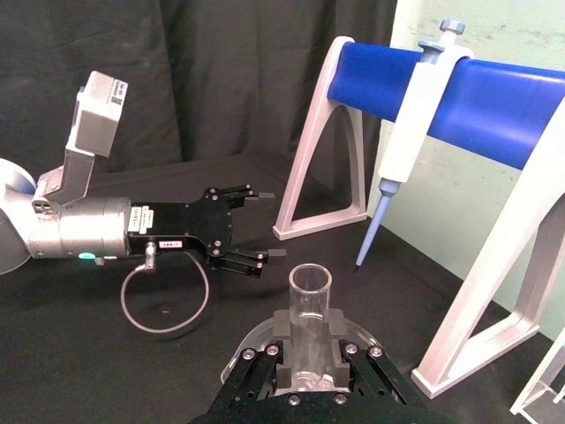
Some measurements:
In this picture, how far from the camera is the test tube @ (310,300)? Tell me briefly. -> Measured from the camera, the test tube @ (310,300) is 0.140 m away.
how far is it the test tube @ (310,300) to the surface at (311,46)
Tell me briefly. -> Between the test tube @ (310,300) and the surface at (311,46), the distance is 0.724 m.
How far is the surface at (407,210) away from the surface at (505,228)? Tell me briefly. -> Taking depth into account, the surface at (407,210) and the surface at (505,228) are 0.676 m apart.
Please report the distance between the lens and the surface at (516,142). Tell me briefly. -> The distance between the lens and the surface at (516,142) is 0.255 m.
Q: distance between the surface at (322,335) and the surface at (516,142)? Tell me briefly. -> The real-world distance between the surface at (322,335) and the surface at (516,142) is approximately 0.218 m.
